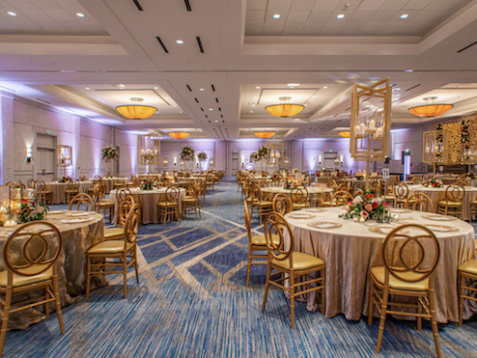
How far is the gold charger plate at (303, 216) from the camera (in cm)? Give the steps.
Edge pixels: (288, 215), (315, 216)
Physical size ≈ 33.5 cm
Size in pixels = sqrt((315 - 288)^2 + (216 - 215)^2) = 27 px
Focal length ≈ 290 px
Depth = focal length * physical size / size in pixels = 290 * 33.5 / 27 = 359.8 cm
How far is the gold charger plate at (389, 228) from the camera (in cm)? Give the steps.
Edge pixels: (368, 228), (409, 231)
Physical size ≈ 40.0 cm
Size in pixels = sqrt((409 - 368)^2 + (231 - 228)^2) = 41 px
Depth = focal length * physical size / size in pixels = 290 * 40.0 / 41 = 282.9 cm
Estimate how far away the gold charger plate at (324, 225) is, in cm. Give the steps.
Edge pixels: (307, 225), (341, 225)
Physical size ≈ 35.3 cm
Size in pixels = 341 - 307 = 34 px
Depth = focal length * physical size / size in pixels = 290 * 35.3 / 34 = 301.1 cm
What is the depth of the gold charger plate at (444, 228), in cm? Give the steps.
Edge pixels: (427, 227), (458, 228)
Physical size ≈ 30.7 cm
Size in pixels = sqrt((458 - 427)^2 + (228 - 227)^2) = 31 px
Depth = focal length * physical size / size in pixels = 290 * 30.7 / 31 = 287.2 cm
